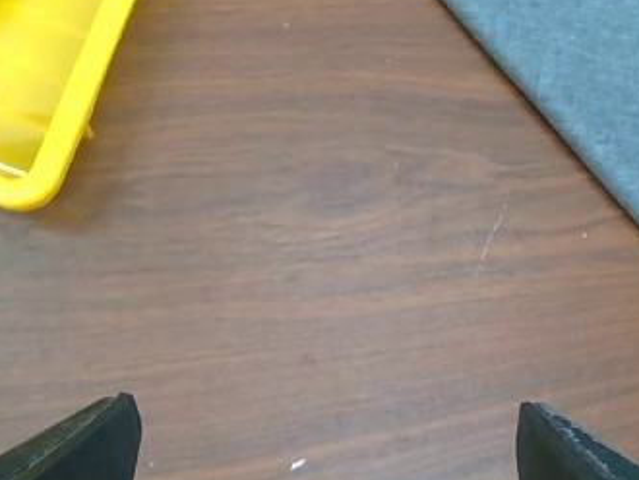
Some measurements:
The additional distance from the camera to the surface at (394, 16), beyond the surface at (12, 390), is 6 centimeters.
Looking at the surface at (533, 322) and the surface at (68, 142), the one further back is the surface at (533, 322).
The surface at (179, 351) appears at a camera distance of 38 centimeters.
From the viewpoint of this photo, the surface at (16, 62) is 39 centimeters away.
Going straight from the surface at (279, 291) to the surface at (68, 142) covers 13 centimeters.
